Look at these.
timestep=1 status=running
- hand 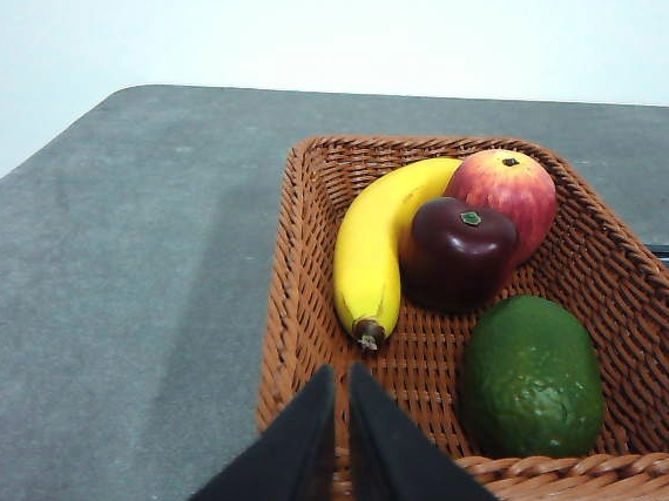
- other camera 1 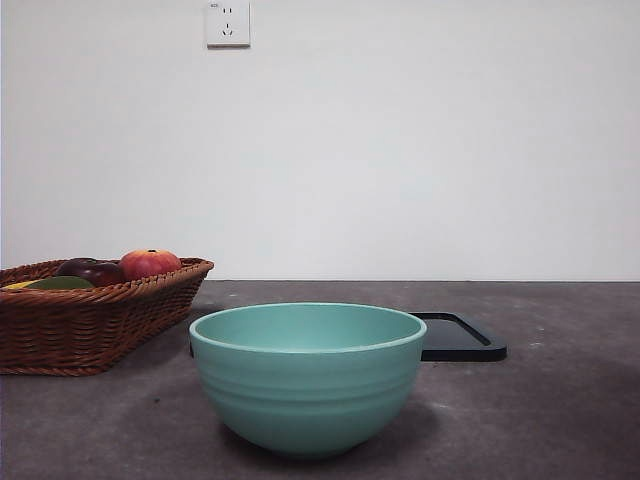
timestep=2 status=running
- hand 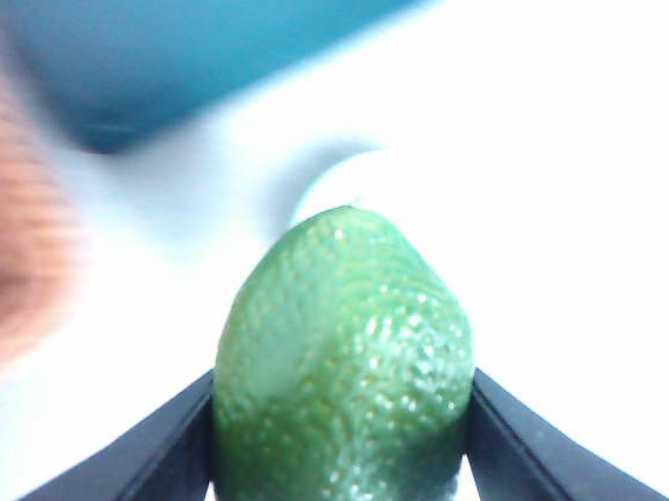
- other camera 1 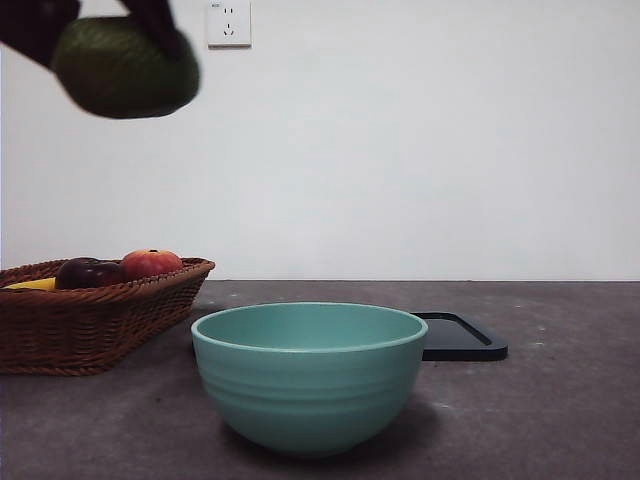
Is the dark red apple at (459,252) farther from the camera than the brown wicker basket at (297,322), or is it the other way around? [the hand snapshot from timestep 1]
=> The dark red apple
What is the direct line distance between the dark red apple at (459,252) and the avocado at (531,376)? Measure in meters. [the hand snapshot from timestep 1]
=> Approx. 0.080 m
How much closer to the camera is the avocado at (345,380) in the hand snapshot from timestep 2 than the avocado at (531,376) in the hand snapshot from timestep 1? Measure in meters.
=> 0.123 m
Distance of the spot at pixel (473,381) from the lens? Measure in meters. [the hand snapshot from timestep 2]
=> Approx. 0.108 m
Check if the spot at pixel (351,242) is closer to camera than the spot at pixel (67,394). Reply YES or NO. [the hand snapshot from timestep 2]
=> YES
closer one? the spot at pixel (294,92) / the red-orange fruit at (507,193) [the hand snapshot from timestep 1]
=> The red-orange fruit at (507,193)
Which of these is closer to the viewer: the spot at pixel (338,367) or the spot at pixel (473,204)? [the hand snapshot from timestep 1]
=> The spot at pixel (338,367)
